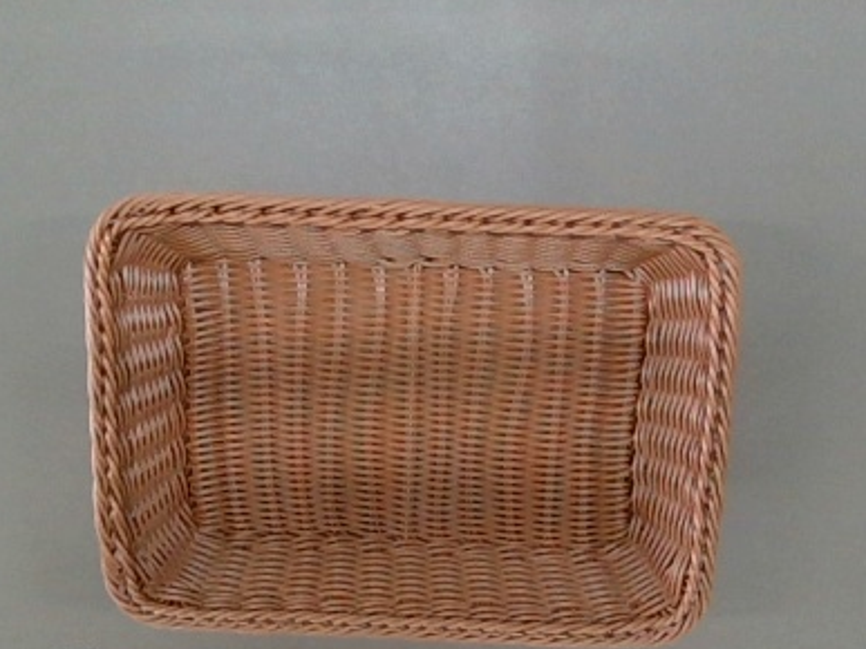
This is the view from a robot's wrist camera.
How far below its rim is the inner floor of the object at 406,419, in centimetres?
6
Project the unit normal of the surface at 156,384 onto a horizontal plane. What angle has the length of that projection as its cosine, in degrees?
24
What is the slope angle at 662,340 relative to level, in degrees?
67
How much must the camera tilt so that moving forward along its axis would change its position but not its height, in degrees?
81
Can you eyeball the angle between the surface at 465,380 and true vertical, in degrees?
89
